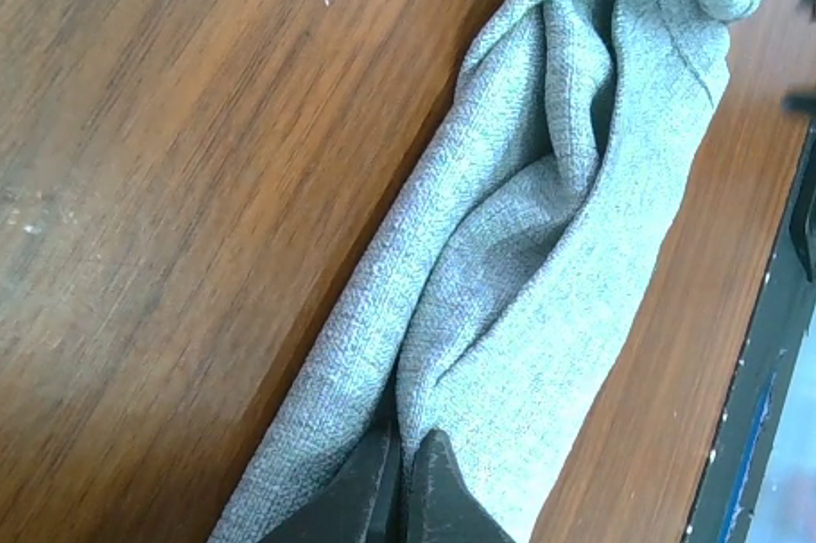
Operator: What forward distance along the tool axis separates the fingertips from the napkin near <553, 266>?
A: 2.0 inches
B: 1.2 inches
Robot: B
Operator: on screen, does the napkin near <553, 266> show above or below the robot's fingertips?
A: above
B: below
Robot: A
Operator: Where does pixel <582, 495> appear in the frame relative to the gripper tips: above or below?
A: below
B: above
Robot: A
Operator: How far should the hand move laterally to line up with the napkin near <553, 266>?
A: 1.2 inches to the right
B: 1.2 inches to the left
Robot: A
